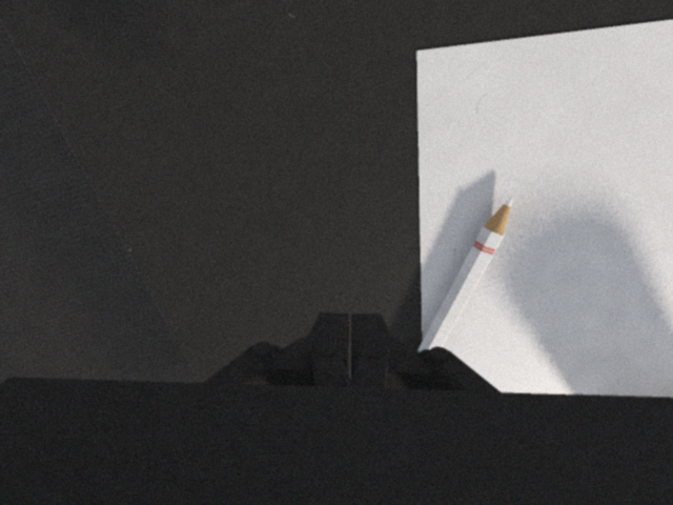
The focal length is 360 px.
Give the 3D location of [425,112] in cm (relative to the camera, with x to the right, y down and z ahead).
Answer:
(3.1, -5.0, 12.8)

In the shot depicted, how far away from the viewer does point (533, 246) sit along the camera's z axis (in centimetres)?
14.4

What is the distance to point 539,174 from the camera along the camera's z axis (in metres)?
0.134

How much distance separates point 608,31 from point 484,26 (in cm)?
3.9

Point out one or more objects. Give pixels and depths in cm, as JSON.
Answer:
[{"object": "pencil", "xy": [467, 278], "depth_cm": 14.2}]

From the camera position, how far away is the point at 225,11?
120 mm

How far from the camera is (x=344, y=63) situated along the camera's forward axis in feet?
0.408

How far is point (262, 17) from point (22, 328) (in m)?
1.303

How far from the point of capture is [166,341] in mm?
1028

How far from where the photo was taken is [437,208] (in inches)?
5.54

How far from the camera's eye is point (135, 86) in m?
0.131

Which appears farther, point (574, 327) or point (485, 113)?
point (574, 327)

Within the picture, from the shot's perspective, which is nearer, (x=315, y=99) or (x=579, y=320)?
(x=315, y=99)

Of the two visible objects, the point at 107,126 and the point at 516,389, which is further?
the point at 516,389

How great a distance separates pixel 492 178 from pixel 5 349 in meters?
1.431

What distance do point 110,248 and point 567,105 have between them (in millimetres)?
1039

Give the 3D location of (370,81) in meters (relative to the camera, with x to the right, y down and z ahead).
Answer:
(0.012, -0.059, 0.126)

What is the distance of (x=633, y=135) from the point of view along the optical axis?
0.417ft
